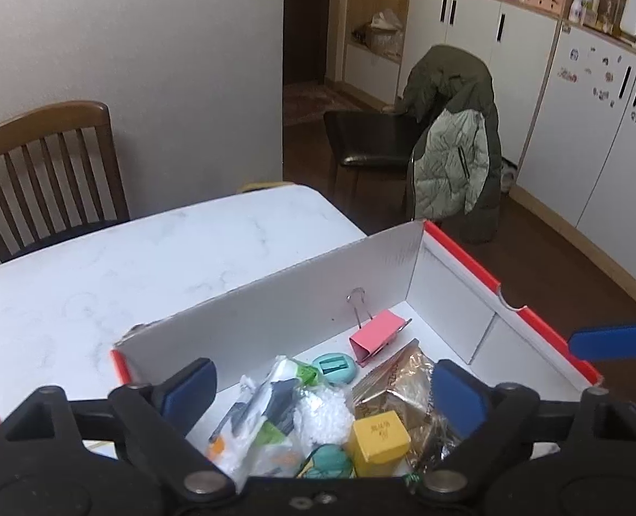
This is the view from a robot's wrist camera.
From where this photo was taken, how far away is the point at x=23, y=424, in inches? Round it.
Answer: approx. 3 in
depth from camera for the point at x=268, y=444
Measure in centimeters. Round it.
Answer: approx. 26 cm
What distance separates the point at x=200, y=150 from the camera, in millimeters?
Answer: approx. 1210 mm
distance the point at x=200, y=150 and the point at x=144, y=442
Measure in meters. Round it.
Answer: approx. 1.24 m
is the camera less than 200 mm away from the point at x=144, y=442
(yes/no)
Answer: yes
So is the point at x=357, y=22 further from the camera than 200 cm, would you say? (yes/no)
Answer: yes
